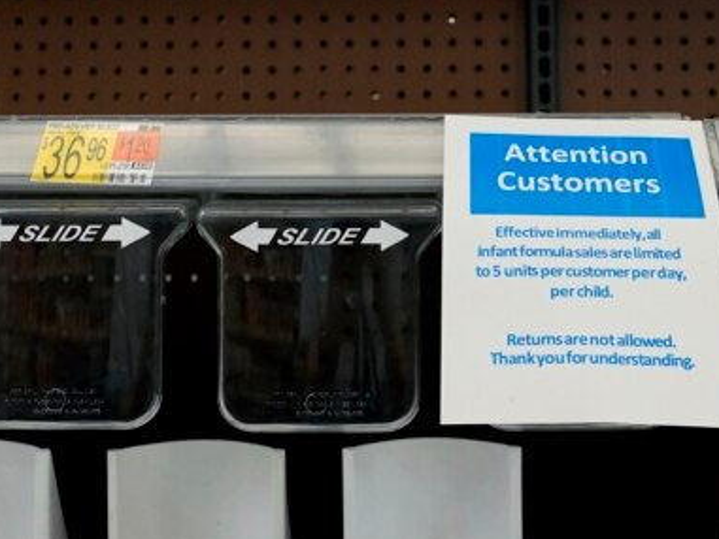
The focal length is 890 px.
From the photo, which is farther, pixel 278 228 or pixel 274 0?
pixel 274 0

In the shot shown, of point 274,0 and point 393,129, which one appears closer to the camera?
point 393,129

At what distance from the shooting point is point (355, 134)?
653mm

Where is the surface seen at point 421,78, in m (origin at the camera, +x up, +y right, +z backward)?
(0.24, 0.08, -1.10)

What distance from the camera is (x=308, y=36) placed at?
1.11 m

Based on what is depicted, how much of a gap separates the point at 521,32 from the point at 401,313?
1.49 ft

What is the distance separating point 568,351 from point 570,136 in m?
0.17

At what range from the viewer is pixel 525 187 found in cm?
61

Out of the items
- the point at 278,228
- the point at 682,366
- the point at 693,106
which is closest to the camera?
the point at 682,366

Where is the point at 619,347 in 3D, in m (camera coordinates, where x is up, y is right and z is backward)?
(-0.05, 0.17, -0.57)

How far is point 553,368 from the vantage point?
0.57 meters

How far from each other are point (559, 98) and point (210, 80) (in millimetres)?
433

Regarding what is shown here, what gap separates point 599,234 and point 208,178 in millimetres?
277

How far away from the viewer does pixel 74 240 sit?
2.65ft

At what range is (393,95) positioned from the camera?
3.61 feet

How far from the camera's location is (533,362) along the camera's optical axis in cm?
57

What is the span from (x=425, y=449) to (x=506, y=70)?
511mm

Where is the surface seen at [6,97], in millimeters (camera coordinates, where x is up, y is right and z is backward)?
(216, -440, -1133)

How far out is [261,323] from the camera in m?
0.83

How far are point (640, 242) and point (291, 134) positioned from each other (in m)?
0.26

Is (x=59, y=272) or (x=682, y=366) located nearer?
(x=682, y=366)

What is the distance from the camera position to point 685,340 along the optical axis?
57 cm

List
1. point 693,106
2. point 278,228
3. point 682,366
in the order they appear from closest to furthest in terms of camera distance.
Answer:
point 682,366, point 278,228, point 693,106
